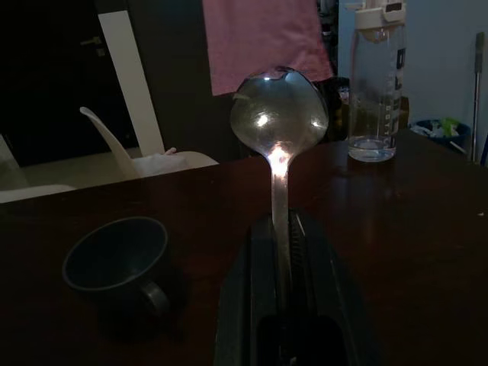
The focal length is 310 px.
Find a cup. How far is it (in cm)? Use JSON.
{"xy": [102, 255], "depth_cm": 31.0}
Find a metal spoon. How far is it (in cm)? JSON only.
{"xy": [278, 114], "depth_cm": 11.9}
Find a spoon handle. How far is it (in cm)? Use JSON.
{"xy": [278, 179], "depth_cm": 10.7}
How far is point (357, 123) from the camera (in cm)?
48.2
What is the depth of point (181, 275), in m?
0.32
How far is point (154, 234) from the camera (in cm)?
30.8
